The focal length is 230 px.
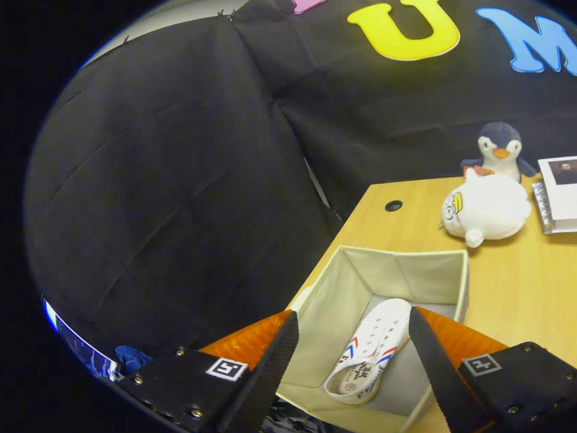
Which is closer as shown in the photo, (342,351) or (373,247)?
(342,351)

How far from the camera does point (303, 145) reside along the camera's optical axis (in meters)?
0.968

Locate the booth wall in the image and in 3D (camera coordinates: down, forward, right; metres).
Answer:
(180, 175), at (-0.156, 0.700, -0.375)

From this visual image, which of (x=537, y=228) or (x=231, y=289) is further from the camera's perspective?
(x=231, y=289)

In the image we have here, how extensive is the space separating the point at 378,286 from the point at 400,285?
0.051 m

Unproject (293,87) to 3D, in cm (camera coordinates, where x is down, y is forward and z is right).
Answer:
(-58.9, 78.0, -2.1)

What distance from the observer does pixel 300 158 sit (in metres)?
0.969

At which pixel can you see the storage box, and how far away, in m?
(387, 272), 0.313 m

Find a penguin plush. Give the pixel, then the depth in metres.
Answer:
(499, 149), 0.294 metres

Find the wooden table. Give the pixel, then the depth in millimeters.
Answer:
(525,292), 194 millimeters

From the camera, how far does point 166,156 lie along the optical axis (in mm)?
655

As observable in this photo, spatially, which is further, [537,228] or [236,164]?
[236,164]

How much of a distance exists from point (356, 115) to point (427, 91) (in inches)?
10.98

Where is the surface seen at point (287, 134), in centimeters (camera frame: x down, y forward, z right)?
(-39.8, 91.9, -2.4)

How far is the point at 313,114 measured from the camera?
82.2cm

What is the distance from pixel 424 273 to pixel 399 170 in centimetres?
61.4

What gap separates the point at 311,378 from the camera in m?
0.274

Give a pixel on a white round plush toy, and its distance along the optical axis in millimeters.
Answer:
[485,208], 294 millimeters

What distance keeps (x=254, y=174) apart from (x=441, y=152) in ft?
2.245

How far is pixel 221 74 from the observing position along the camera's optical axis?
0.705 m

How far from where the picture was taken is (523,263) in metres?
0.232

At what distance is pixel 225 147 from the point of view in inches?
30.86
